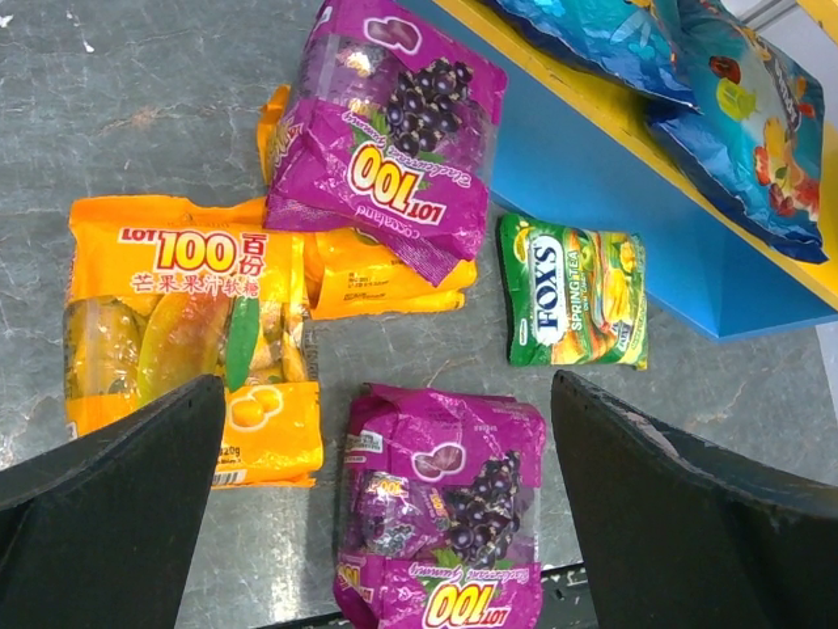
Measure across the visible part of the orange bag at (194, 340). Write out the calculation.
Real size ≈ 12.6 cm
Edges: (66, 340), (300, 340)
Size in pixels = 300 - 66 = 234 px
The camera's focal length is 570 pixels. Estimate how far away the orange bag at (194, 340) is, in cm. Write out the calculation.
Distance = focal length * real size / size in pixels = 570 * 12.6 / 234 = 30.7 cm
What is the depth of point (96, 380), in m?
0.28
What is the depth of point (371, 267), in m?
0.36
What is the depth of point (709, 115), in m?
0.39
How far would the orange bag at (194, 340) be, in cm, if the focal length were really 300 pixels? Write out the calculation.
Distance = focal length * real size / size in pixels = 300 * 12.6 / 234 = 16.2 cm
